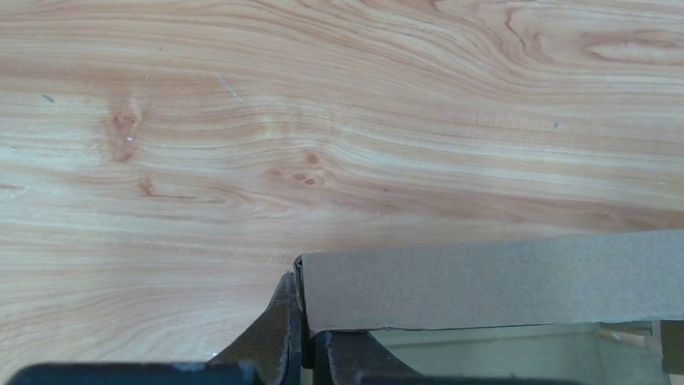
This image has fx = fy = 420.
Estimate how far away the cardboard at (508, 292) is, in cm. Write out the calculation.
Actual span ≈ 2.1 cm
Edge pixels: (505, 242), (510, 325)
Apparent span = √((510 − 505)² + (325 − 242)²) = 83 px
Distance = focal length × actual span / apparent span = 420 × 2.1 / 83 = 10.6 cm
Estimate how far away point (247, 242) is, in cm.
19.0
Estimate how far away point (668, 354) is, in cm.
16.5
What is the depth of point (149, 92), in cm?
20.4
